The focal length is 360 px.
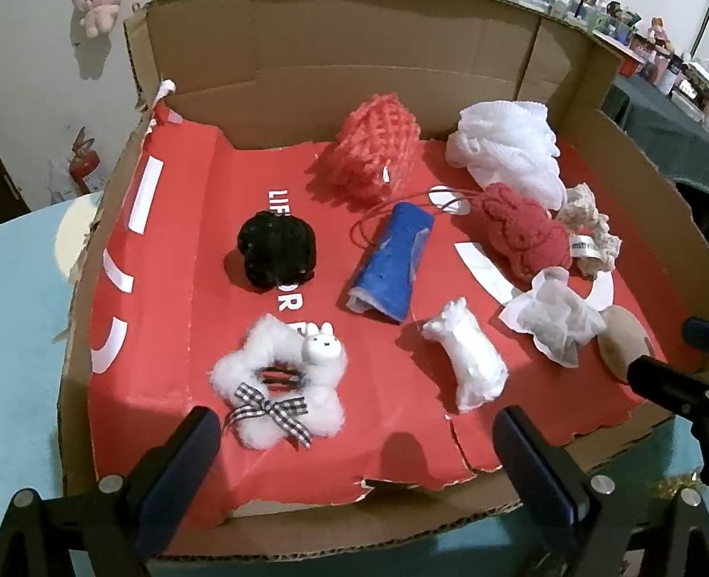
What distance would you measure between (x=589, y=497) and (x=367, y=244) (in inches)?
6.80

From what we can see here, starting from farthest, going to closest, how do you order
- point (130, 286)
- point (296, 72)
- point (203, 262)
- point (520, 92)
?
point (520, 92) > point (296, 72) > point (203, 262) > point (130, 286)

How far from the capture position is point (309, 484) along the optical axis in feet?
0.427

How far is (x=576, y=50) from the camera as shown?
20.9cm

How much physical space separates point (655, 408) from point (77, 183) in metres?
1.499

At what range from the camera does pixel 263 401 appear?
0.448 feet

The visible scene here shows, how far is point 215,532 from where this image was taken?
102 mm

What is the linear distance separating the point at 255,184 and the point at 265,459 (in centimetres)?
17.7

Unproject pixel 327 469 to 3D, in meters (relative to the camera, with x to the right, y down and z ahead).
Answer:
(-0.012, 0.075, 0.136)

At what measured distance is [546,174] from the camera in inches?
8.37

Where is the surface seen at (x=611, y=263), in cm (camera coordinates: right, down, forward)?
(17.1, -1.9, 19.5)

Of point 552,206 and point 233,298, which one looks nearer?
point 233,298

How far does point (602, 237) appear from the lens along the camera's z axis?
7.93 inches

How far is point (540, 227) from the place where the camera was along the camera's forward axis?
0.621 ft

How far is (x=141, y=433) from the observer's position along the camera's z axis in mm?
115

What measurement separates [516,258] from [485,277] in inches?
0.89

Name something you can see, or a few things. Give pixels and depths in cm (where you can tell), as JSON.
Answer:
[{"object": "checked bow", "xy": [271, 408], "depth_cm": 13.5}, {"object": "black pom", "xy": [275, 250], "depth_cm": 16.6}, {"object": "orange net pouch", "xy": [372, 150]}, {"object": "open cardboard box", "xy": [332, 44], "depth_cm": 20.1}, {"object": "white cotton wad", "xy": [466, 355], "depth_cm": 14.8}, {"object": "blue roll", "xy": [392, 260], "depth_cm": 18.0}]

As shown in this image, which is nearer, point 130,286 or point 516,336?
point 130,286
